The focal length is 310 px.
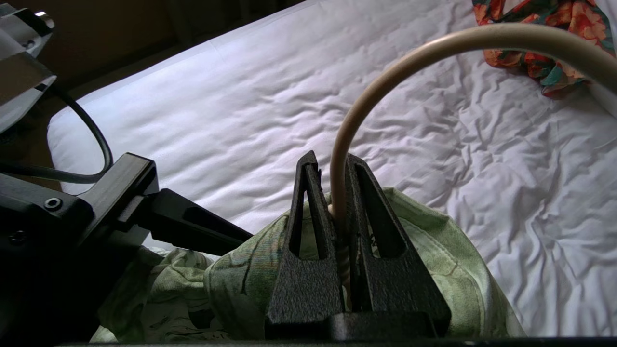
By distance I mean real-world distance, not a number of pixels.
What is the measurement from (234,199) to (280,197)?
82 millimetres

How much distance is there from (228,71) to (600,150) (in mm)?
795

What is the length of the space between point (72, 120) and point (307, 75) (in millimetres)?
481

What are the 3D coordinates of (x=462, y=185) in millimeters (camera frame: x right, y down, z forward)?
(291, 18, 591)

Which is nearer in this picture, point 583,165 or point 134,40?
point 583,165

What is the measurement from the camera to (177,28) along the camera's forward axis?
1670 millimetres

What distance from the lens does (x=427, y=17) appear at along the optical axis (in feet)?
2.514

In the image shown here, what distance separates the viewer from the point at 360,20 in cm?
74.9

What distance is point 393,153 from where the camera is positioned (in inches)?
24.11

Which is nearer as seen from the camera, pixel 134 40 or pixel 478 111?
pixel 478 111

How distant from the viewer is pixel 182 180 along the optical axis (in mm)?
558

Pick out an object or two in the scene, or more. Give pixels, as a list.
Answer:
- thin curved hanger [340,158]

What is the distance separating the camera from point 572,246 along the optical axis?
548mm

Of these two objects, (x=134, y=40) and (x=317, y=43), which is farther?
(x=134, y=40)

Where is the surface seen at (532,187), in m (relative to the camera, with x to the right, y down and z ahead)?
(0.426, 0.022, 0.589)

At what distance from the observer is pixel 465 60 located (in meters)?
0.726

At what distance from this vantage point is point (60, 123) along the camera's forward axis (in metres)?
0.610

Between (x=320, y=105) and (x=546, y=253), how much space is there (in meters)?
0.498
